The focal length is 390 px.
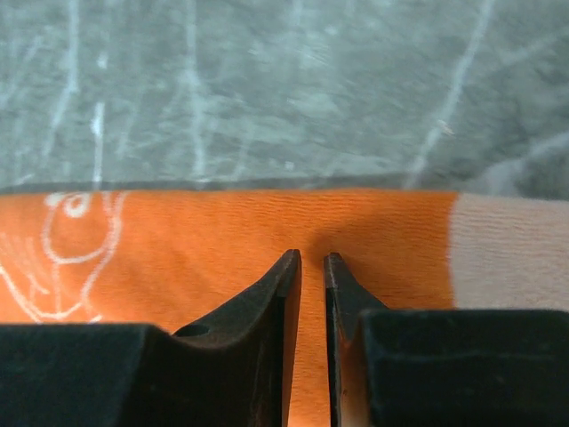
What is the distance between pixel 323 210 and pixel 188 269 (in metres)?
0.082

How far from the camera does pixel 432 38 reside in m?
0.128

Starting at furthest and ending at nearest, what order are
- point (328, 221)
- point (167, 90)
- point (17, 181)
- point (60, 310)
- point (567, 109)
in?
point (17, 181), point (60, 310), point (167, 90), point (328, 221), point (567, 109)

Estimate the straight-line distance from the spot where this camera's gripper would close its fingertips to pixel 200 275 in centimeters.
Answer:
6.6

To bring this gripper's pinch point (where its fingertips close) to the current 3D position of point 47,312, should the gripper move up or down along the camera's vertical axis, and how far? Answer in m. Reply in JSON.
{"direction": "down", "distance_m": 0.051}

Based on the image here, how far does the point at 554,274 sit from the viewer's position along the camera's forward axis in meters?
0.102

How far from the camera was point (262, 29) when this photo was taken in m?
0.171

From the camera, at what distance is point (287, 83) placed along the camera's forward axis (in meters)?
0.166

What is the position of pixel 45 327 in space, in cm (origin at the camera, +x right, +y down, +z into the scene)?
(-2.1, 1.0, 3.6)

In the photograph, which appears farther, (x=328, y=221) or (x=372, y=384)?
(x=328, y=221)

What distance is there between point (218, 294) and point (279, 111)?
0.088 metres

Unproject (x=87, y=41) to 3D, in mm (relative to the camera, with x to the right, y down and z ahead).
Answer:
(-121, -106, 250)

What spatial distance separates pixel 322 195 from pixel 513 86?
0.245 feet

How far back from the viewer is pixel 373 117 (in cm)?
14.4

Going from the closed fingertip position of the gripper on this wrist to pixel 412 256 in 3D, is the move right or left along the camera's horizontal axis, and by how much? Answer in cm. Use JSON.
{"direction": "right", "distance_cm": 3.2}

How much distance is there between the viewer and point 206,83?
0.637 ft

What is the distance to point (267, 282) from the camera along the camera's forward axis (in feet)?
0.353

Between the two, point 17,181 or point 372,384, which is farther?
point 17,181

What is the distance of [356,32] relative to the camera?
145 mm

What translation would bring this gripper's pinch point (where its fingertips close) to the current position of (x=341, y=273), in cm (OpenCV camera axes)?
(0.6, 0.0, -3.6)

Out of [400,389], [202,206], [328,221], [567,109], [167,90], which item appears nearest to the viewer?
[400,389]

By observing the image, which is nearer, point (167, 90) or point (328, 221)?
point (328, 221)

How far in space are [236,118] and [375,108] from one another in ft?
0.231

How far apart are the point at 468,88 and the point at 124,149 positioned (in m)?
0.195

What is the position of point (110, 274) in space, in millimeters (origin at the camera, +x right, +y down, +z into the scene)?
(-93, 33, 219)

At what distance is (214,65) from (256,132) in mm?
42

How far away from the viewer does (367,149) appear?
0.482 ft
